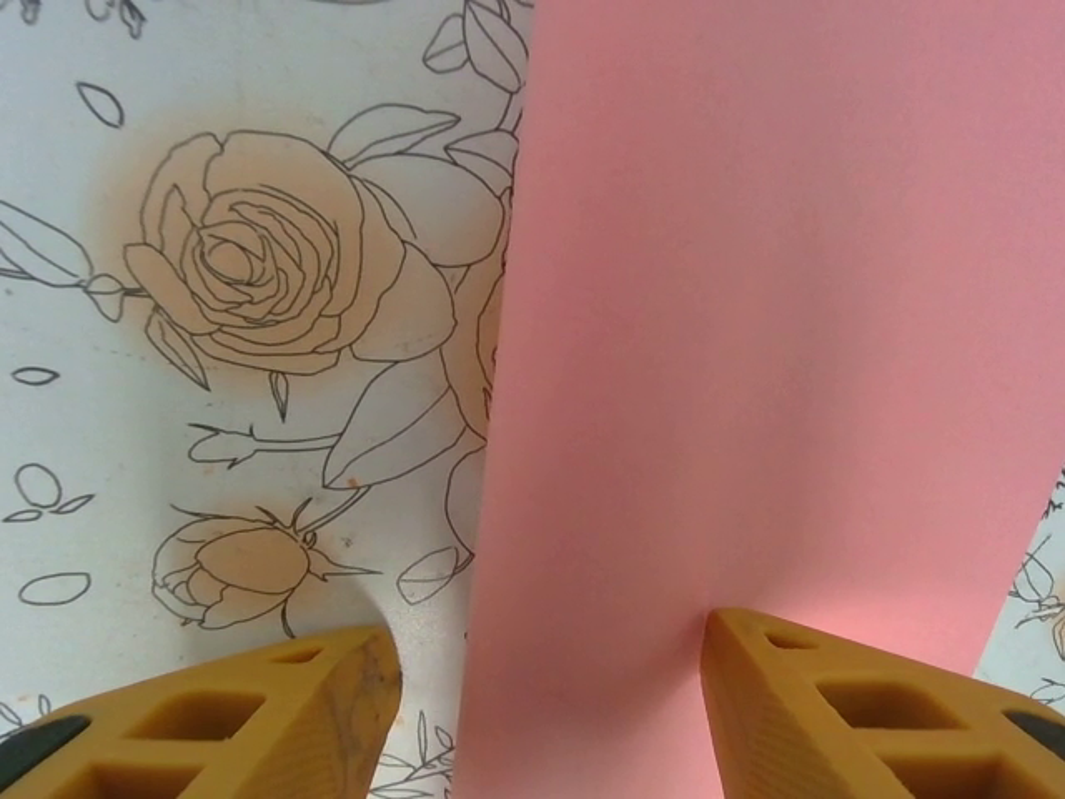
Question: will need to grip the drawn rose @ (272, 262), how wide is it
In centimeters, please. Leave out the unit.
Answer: 2.9

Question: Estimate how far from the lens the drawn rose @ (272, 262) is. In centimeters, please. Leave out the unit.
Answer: 7.1

